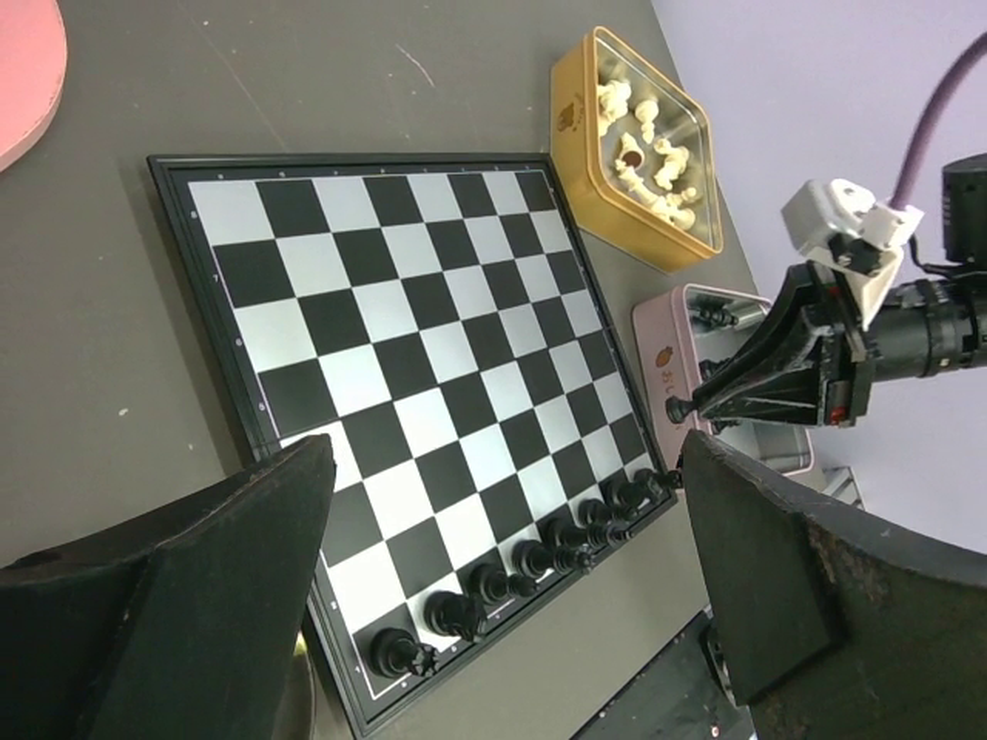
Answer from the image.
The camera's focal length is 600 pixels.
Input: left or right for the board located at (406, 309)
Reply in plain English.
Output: In this image, the board located at (406, 309) sits on the gripper's left.
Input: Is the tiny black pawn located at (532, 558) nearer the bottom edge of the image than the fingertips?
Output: Yes.
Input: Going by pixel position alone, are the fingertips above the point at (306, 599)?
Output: Yes.
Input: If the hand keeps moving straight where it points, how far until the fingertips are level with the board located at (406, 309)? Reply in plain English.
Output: The forward distance from the fingertips along the gripper's axis to the board located at (406, 309) is 19.2 cm.
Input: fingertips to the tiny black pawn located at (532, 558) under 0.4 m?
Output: yes
